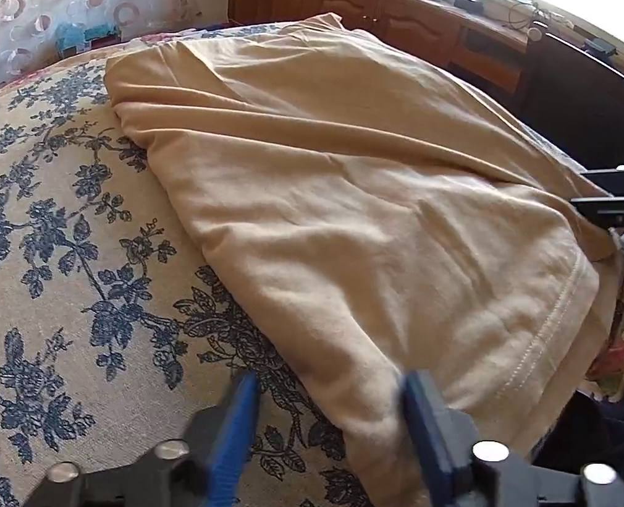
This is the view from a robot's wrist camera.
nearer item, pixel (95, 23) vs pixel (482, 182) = pixel (482, 182)
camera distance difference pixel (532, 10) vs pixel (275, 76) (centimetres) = 86.8
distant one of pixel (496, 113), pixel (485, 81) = pixel (485, 81)
